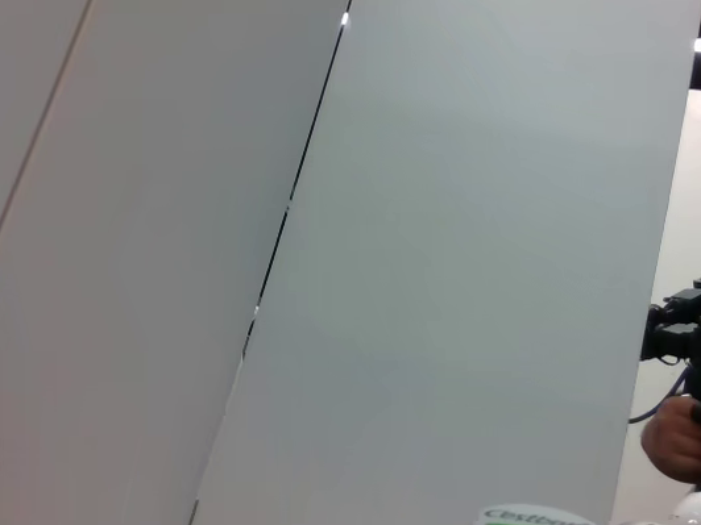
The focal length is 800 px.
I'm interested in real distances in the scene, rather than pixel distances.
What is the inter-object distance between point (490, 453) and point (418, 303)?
168 millimetres

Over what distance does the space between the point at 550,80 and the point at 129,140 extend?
1.613 ft

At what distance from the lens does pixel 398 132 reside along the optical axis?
0.901 meters

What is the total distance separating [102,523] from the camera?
0.684 metres

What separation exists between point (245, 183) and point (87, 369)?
0.254m

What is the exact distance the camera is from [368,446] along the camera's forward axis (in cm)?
82.4

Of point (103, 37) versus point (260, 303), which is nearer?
point (103, 37)

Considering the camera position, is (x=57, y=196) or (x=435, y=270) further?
(x=435, y=270)

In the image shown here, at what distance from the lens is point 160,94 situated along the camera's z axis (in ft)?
2.044

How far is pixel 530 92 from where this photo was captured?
0.886 meters

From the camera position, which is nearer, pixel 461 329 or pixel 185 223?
pixel 185 223

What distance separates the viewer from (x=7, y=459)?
55.4 cm

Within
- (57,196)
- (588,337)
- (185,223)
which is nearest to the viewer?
(57,196)

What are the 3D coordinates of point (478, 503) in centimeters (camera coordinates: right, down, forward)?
(12.5, 23.5, 79.2)

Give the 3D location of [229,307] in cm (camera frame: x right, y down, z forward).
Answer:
(-12.3, 4.6, 81.6)

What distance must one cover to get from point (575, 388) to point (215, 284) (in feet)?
1.214

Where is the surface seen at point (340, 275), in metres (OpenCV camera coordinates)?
(-0.011, 0.014, 0.873)

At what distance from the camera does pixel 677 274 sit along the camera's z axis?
2504 mm

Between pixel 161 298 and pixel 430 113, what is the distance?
38.3 cm

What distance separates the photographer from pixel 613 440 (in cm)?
78.6

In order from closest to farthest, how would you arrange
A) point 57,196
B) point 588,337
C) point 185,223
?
point 57,196 < point 185,223 < point 588,337

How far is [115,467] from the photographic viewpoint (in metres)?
0.685

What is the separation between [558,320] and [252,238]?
1.065 feet
